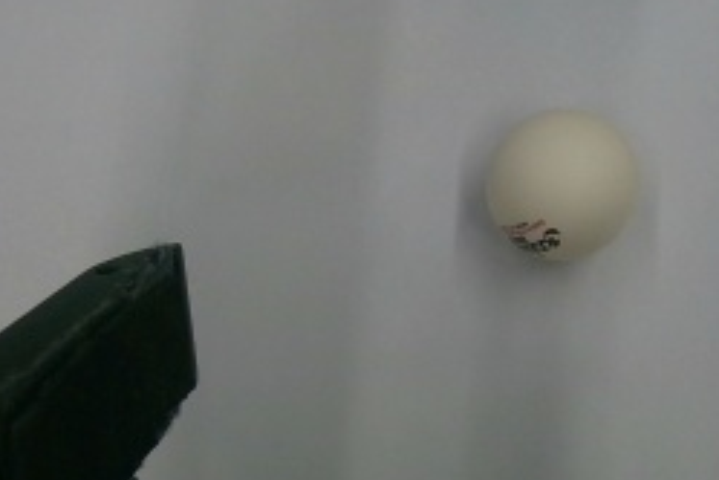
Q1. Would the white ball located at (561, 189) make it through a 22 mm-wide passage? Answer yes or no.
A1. no

